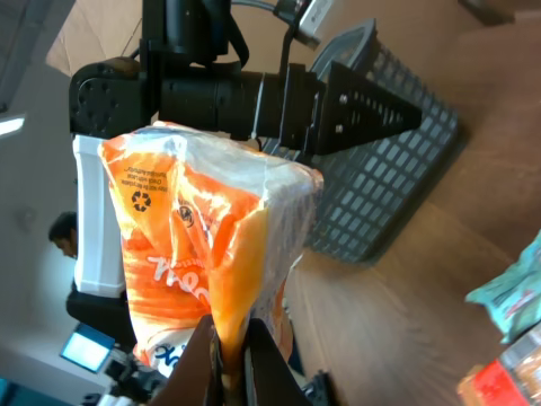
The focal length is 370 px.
Q1. So how far away from us is the spot at pixel (513, 326) in this picture? Answer in a sentence.
A1. I'd estimate 432 mm.

Q2. So how far away from us is the spot at pixel (21, 235) in this picture? Answer in a sentence.
A2. I'd estimate 3572 mm.

Q3. So how far away from us is the spot at pixel (512, 316) in this picture? Answer in a sentence.
A3. I'd estimate 435 mm.

